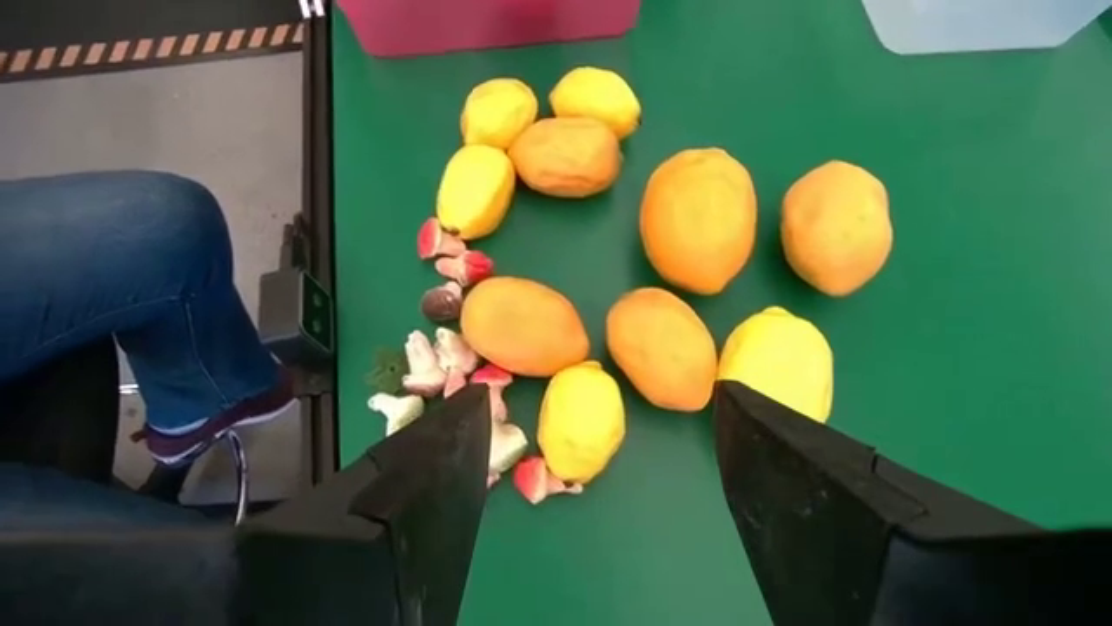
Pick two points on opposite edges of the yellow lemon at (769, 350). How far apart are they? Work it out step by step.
Real span ~ 6.1 cm
Edge pixels: (729, 333), (831, 378)
Span in pixels = sqrt((831 - 729)**2 + (378 - 333)**2) = 111 px
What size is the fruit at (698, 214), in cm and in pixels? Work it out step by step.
Real span ~ 9.4 cm
Edge pixels: (698, 148), (698, 293)
Span in pixels = 293 - 148 = 145 px
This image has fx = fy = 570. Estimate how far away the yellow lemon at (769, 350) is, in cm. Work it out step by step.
Depth = focal length * real span / span in pixels = 570 * 6.1 / 111 = 31.3 cm
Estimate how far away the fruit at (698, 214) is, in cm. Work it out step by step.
Depth = focal length * real span / span in pixels = 570 * 9.4 / 145 = 37.0 cm
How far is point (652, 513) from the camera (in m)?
0.34
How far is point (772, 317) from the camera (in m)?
0.34
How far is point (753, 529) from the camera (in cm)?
9.2
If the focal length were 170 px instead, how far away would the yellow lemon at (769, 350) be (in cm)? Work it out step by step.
Depth = focal length * real span / span in pixels = 170 * 6.1 / 111 = 9.3 cm
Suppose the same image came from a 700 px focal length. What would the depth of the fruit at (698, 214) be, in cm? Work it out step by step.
Depth = focal length * real span / span in pixels = 700 * 9.4 / 145 = 45.4 cm
